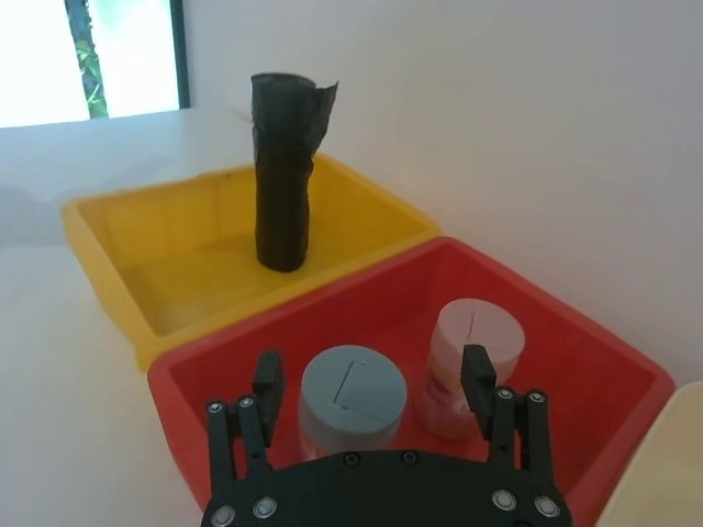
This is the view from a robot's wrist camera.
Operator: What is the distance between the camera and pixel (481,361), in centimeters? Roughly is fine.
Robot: I'd estimate 16 centimeters.
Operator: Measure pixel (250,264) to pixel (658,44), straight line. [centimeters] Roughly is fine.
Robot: I get 33 centimeters.
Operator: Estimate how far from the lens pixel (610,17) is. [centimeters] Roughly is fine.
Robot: Maybe 26 centimeters.
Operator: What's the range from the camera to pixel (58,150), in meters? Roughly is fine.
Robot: Depth: 0.55 meters.
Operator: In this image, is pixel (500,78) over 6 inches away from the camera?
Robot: yes
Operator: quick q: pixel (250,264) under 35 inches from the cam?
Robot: yes
